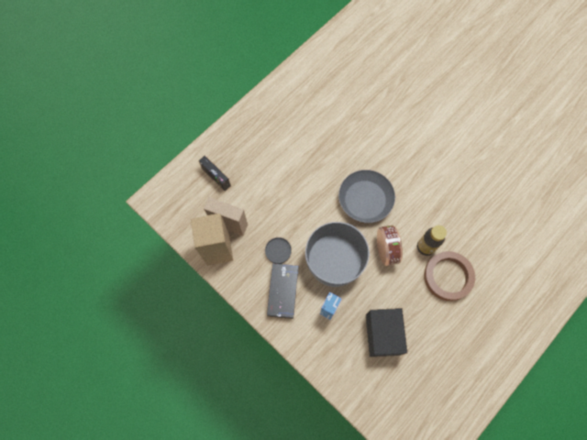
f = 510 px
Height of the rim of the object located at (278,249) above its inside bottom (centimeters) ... 0.8
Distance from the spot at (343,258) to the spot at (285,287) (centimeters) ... 14.5
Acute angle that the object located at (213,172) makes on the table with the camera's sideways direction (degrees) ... 45
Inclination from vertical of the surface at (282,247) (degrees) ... 89
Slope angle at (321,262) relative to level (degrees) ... 0
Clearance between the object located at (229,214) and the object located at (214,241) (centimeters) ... 1.0
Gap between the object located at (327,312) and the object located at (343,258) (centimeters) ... 2.1
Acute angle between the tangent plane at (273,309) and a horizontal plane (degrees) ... 0
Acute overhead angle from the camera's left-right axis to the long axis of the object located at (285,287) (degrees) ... 85
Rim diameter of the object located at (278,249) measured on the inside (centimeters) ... 5.6
